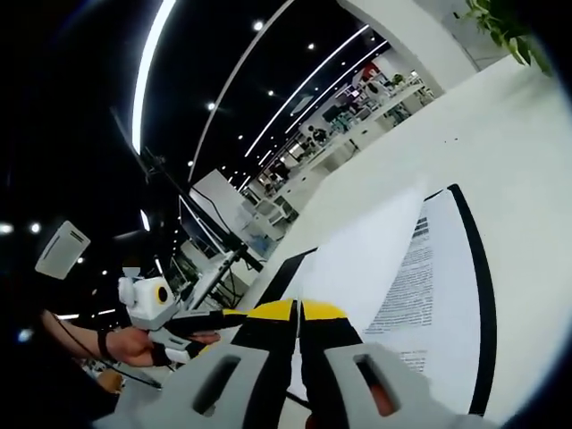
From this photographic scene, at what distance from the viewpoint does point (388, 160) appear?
0.532 meters

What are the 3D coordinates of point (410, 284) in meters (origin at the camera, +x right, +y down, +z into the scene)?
(0.127, 0.071, 0.168)

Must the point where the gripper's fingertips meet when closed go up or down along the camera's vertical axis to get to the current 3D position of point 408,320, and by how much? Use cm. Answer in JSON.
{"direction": "down", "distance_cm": 3.4}

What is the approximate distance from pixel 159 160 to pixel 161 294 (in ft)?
2.222

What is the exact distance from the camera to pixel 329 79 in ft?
16.092

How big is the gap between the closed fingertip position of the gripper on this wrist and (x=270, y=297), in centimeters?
34.1

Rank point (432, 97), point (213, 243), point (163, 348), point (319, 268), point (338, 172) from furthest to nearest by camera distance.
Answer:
1. point (432, 97)
2. point (338, 172)
3. point (213, 243)
4. point (319, 268)
5. point (163, 348)

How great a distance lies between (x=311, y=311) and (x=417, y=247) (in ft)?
0.593

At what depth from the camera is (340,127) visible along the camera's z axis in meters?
4.930

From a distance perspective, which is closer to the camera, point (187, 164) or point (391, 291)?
point (391, 291)

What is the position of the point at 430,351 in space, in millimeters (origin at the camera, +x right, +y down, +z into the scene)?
(109, 105, 92)

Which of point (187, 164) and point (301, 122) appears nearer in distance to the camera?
point (187, 164)

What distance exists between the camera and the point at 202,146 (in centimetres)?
357.1

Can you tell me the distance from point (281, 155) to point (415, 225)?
5.625m

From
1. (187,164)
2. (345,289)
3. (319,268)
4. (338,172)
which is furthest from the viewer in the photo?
(187,164)

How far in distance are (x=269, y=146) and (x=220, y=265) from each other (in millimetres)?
5720

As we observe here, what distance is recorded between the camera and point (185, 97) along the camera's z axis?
222.8 centimetres

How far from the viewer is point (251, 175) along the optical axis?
18.534ft

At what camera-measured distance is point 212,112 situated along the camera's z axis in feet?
8.843

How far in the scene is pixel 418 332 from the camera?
0.383 ft

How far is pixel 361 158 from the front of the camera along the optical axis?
82.1cm

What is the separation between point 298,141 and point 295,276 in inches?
223.99

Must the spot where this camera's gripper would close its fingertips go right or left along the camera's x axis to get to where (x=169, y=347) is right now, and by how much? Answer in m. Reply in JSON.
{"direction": "left", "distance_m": 0.153}

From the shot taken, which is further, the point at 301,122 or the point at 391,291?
the point at 301,122

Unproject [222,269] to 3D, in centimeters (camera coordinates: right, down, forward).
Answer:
(-21.0, 15.0, 52.4)

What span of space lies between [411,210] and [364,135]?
6.985 feet

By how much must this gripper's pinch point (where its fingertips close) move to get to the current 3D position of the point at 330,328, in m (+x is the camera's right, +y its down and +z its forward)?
(0.013, -0.012, -0.051)
